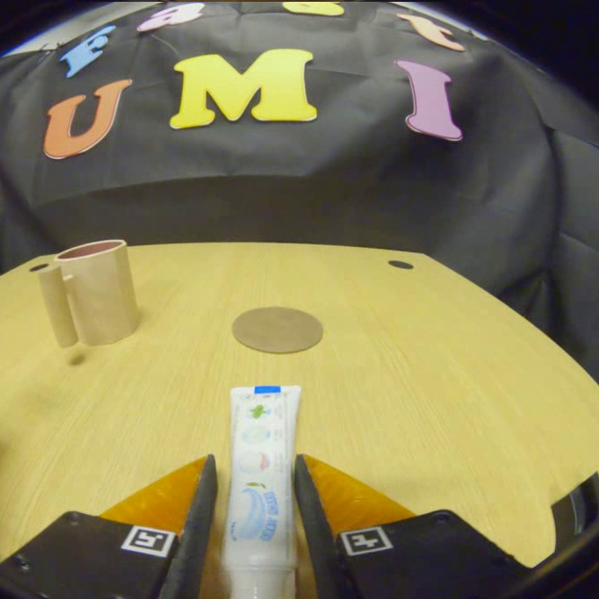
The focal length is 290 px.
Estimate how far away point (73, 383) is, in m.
0.207
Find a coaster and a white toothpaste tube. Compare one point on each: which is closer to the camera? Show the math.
Coaster: at (277, 329), depth ≈ 29.5 cm
White toothpaste tube: at (262, 431), depth ≈ 16.3 cm
Depths: 16.3 < 29.5
Answer: white toothpaste tube
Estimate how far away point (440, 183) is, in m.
0.496
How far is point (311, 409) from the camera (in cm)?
19.5
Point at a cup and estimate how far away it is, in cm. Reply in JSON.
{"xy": [97, 292], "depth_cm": 23.7}
